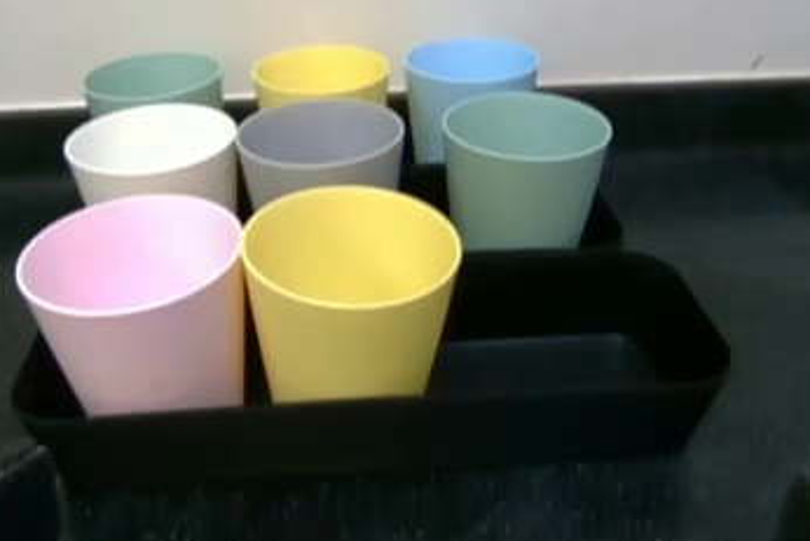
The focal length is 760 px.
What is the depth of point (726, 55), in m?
0.507
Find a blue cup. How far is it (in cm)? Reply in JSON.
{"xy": [457, 59], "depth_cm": 48.1}
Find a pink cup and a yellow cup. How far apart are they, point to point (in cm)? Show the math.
Pink cup: pixel (129, 268), depth ≈ 30.3 cm
Yellow cup: pixel (349, 244), depth ≈ 31.2 cm
Offset in the image plane ≈ 8.8 cm
Depth offset = 31.2 − 30.3 = 0.9 cm
Total distance = √(offset in the image plane² + depth offset²) = √(8.8² + 0.9²) = 8.8 cm
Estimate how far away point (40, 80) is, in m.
0.500
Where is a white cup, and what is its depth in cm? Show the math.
Location: (155, 148)
Opposite edges: (64, 149), (234, 158)
Size in pixels = √((234 − 64)² + (158 − 149)²) = 170 px
True size ≈ 8.2 cm
Depth = focal length × true size / size in pixels = 760 × 8.2 / 170 = 36.7 cm
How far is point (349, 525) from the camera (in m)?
0.280
